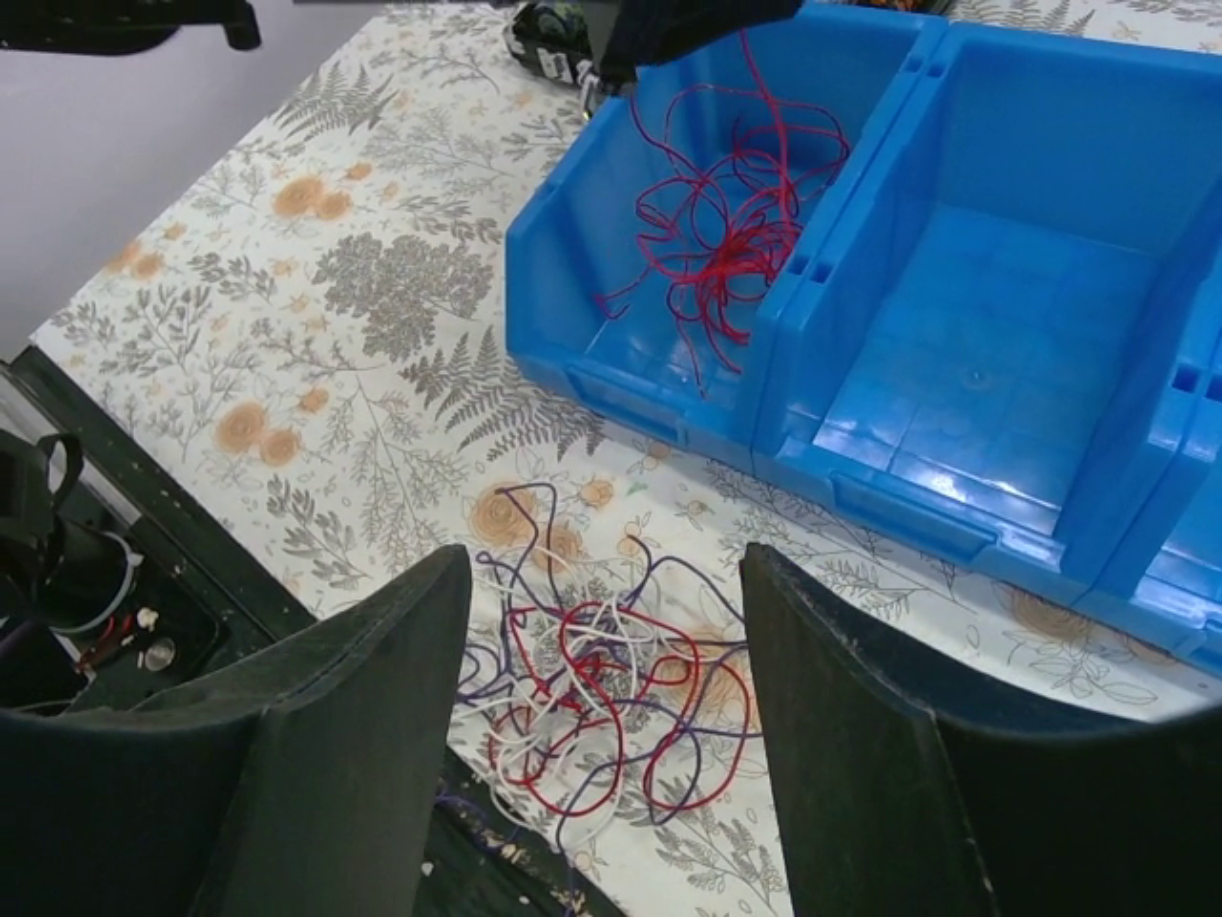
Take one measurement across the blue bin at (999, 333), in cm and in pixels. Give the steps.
Real size ≈ 24.8 cm
Edges: (918, 545), (1113, 47)
Size in the image = √((1113 - 918)² + (545 - 47)²) = 535 px
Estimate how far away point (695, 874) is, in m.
0.336
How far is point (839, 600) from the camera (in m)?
0.112
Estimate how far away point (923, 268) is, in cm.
44.5
